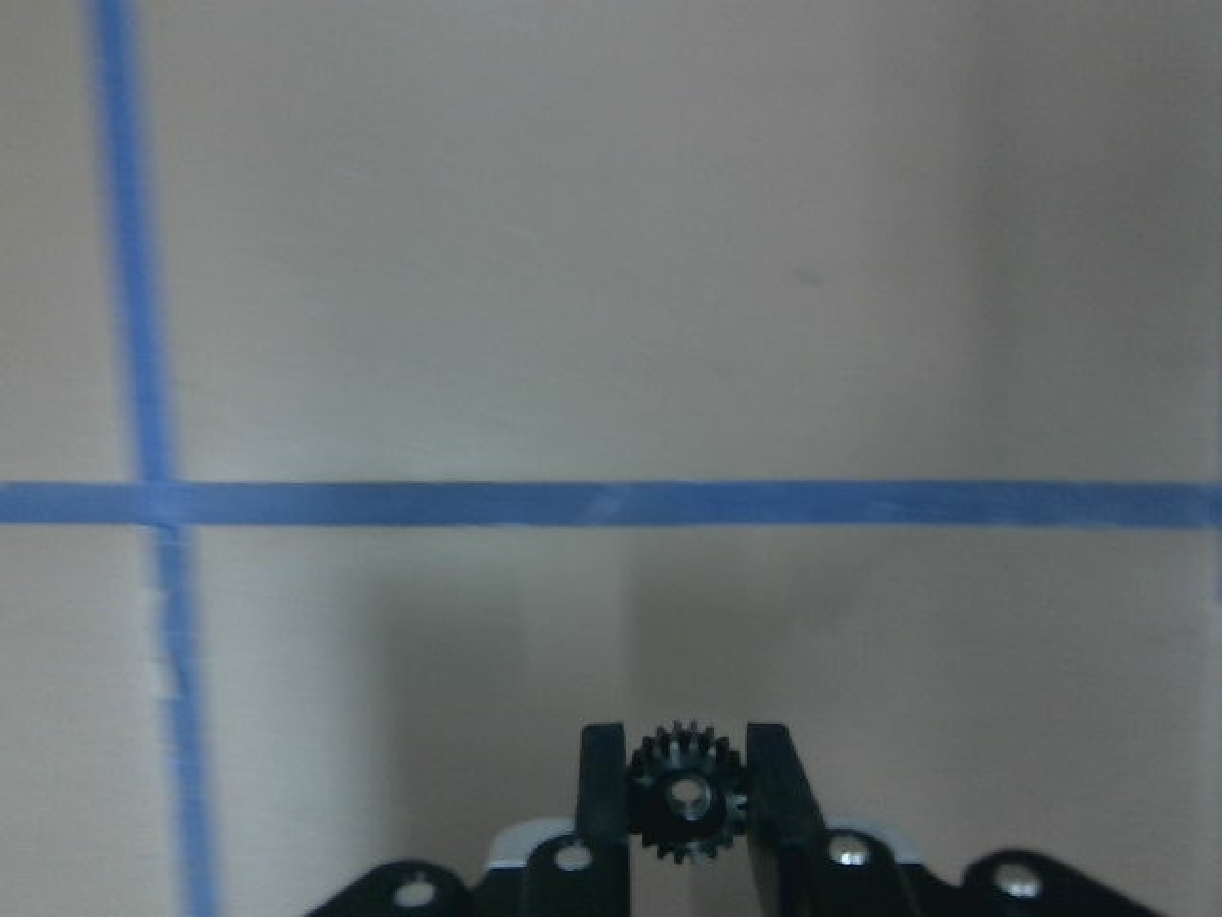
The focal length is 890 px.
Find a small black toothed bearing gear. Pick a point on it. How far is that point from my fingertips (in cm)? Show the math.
Where the fingertips would meet: pixel (684, 779), depth ≈ 16.0 cm
Small black toothed bearing gear: pixel (684, 772), depth ≈ 14.2 cm
Ahead = object depth − fingertip depth = 14.2 − 16.0 = -1.8 cm
Right of the fingertips ≈ -0.1 cm
Down from the fingertips ≈ -0.8 cm
Distance = √(ahead² + right² + down²) = √((-1.8)² + (-0.1)² + (-0.8)²) = 2.0 cm
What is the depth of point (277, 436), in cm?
20.3
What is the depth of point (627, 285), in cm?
19.4
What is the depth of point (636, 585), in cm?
20.1
